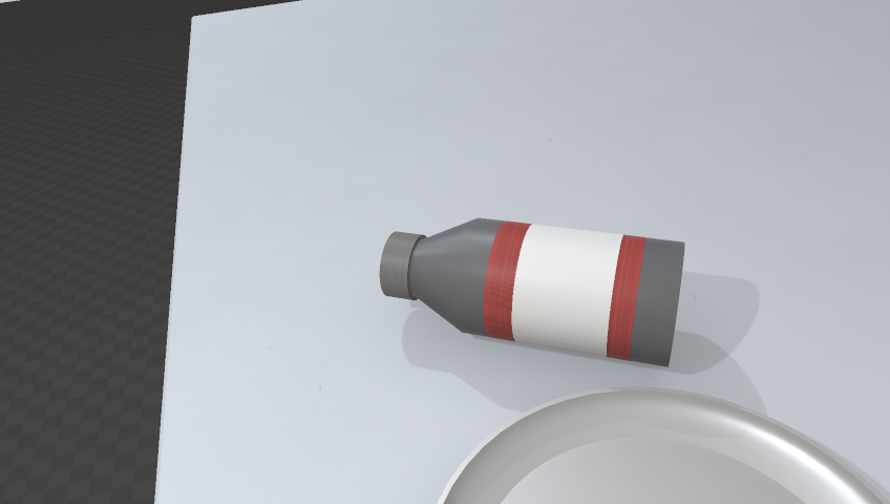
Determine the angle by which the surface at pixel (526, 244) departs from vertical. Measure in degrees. 77
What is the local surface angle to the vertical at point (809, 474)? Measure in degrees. 63
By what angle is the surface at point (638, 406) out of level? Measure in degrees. 37
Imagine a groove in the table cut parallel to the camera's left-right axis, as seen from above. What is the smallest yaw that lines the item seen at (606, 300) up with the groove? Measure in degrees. 18
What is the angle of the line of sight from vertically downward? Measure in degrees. 55
